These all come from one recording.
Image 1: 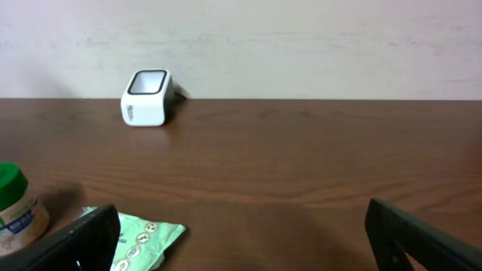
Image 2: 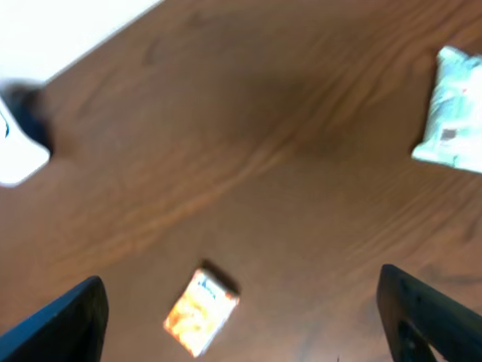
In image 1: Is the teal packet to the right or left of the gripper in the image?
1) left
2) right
1
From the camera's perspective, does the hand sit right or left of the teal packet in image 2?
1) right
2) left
2
